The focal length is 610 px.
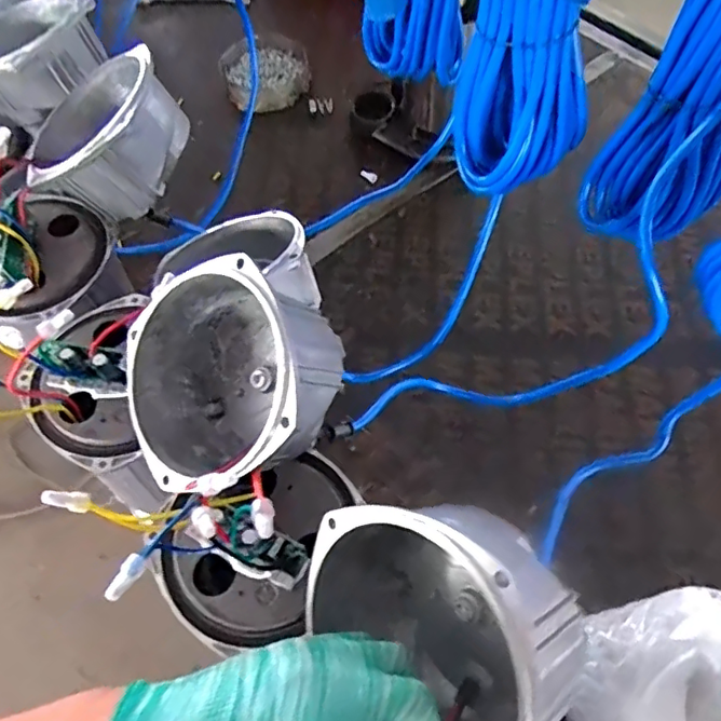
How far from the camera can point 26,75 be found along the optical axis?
0.54 meters

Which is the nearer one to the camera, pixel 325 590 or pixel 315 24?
pixel 325 590

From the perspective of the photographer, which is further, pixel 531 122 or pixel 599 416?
pixel 599 416

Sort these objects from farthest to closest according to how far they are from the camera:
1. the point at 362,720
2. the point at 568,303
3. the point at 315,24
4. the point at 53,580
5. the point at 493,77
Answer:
the point at 53,580 → the point at 315,24 → the point at 568,303 → the point at 493,77 → the point at 362,720

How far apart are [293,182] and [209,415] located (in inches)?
21.16

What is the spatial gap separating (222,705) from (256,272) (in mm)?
223

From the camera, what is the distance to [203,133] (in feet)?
3.00

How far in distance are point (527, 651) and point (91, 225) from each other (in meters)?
0.47

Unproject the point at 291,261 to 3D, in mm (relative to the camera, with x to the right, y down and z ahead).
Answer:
(-54, -78, 477)

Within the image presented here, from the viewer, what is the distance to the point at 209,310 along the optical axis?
42.3cm

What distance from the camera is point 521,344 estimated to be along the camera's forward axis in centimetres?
74.1

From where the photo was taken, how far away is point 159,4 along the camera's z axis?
1131 mm

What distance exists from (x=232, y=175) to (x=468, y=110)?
1.368ft

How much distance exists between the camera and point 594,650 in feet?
1.71

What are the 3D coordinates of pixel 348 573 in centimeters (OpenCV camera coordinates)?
(-0.7, 12.1, 34.4)

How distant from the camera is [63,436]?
1.422ft

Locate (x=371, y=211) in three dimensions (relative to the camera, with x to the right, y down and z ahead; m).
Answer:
(0.015, -0.204, 0.828)

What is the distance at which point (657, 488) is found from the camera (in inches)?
24.92

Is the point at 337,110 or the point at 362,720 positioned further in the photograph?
the point at 337,110

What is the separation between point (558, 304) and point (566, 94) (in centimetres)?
40.8

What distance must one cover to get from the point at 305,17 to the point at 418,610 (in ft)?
3.43

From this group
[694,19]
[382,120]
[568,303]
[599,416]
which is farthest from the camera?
[382,120]

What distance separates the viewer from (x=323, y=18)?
3.468ft
